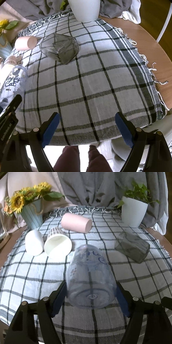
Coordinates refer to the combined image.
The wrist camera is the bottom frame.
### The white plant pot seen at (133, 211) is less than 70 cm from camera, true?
Yes.

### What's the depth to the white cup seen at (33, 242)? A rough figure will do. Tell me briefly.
It's 20 cm away.

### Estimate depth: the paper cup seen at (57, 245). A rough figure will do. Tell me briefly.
The depth is 20 cm.

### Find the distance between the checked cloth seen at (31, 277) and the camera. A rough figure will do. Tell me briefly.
It's roughly 18 cm from the lens.

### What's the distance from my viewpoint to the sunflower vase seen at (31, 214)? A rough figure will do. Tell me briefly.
Around 31 cm.

